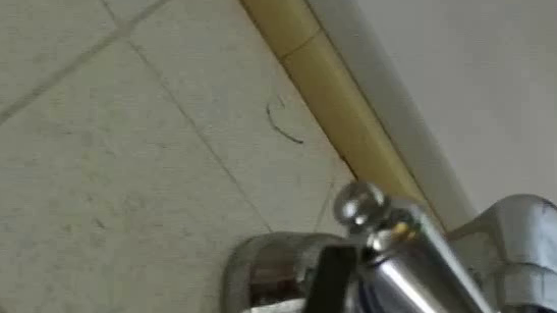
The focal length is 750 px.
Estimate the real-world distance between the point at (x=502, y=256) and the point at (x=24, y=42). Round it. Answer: 6 inches
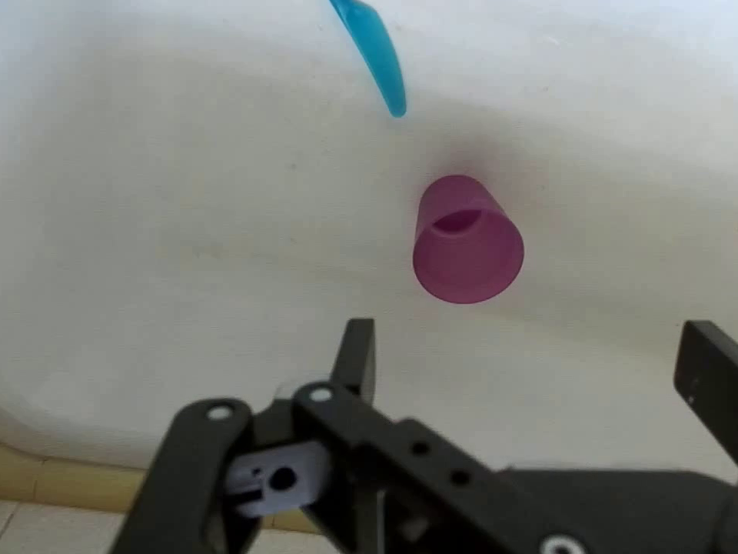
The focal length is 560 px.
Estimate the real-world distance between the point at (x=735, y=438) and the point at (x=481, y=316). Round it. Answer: 15 inches
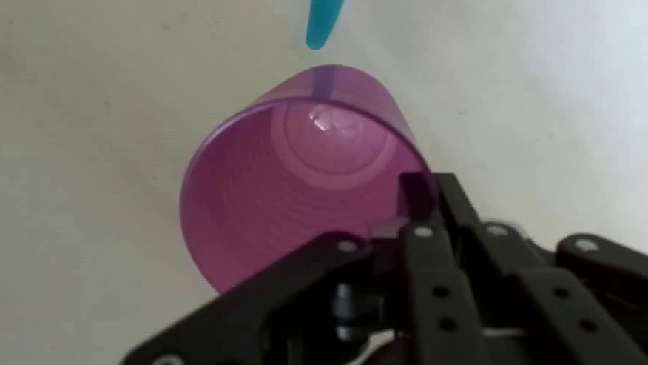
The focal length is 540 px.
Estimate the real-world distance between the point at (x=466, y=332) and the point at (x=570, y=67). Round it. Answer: 12 inches
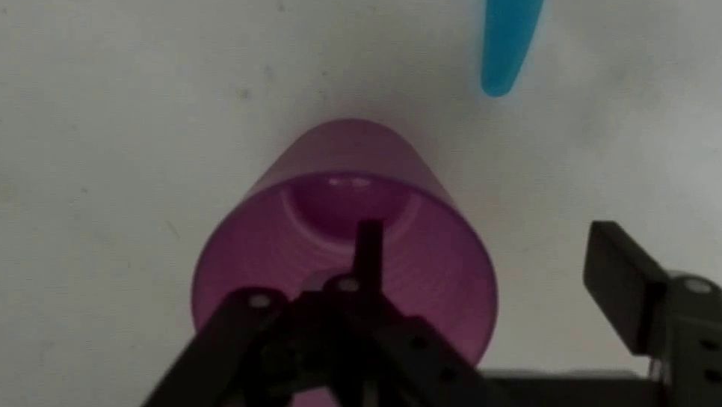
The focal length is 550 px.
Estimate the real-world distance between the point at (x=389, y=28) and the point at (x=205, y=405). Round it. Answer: 6 inches
